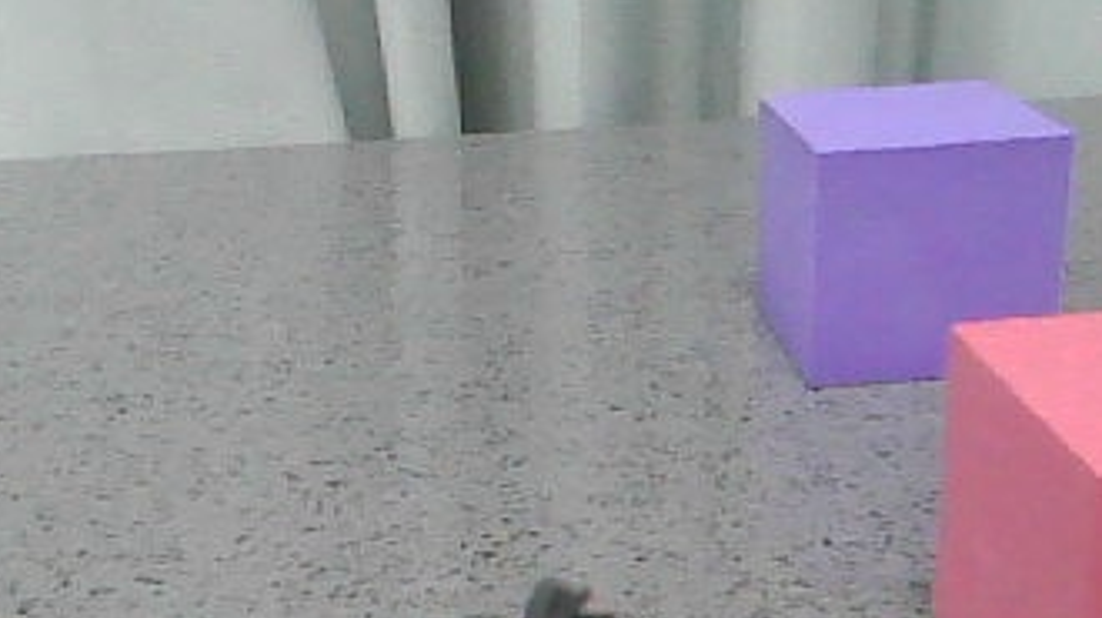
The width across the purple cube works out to 0.074m.
